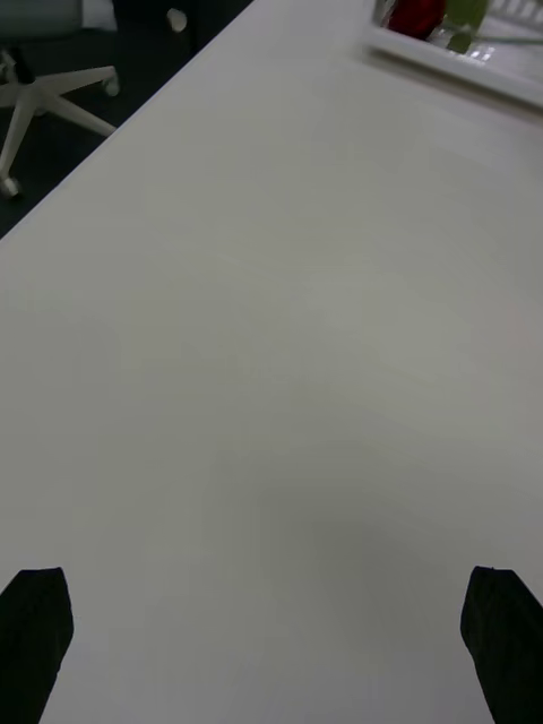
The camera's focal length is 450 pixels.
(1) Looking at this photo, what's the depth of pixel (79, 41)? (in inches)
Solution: 73.3 inches, roughly.
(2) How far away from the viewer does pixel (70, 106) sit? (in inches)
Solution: Pixel (70, 106) sits about 57.4 inches away.
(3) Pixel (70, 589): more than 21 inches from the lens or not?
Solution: no
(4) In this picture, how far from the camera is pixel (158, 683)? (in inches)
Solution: The camera is 11.3 inches from pixel (158, 683).
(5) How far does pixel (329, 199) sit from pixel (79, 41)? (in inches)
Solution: The distance is about 78.2 inches.
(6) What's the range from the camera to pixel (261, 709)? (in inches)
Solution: It's 11.3 inches away.
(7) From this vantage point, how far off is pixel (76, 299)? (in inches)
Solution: Approximately 16.5 inches.
